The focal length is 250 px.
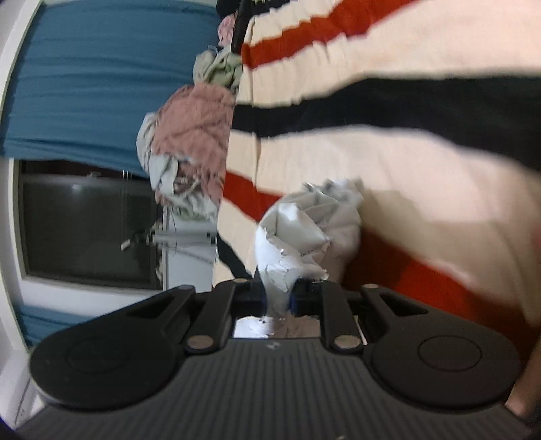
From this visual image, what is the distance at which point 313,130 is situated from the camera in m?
0.38

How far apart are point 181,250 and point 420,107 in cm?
168.9

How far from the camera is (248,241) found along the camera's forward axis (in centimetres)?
58.1

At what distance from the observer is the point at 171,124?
1.16 meters

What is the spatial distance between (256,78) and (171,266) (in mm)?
1629

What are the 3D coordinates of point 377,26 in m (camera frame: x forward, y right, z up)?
(0.237, 0.130, 0.232)

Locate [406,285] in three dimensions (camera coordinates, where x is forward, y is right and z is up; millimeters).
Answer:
(201, 120, -69)

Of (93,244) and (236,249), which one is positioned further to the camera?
(93,244)

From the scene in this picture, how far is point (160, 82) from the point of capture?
1.48 metres

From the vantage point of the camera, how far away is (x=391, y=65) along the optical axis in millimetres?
225

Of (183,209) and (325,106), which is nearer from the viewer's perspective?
(325,106)

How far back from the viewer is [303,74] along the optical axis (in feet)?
1.34

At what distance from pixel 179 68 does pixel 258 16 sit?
3.936 ft

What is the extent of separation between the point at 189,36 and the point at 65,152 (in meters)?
1.24

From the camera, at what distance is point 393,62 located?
0.22 metres

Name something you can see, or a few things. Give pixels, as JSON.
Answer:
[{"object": "dark window", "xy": [85, 230]}]

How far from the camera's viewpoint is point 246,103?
0.64 meters

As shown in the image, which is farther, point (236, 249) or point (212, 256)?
point (212, 256)
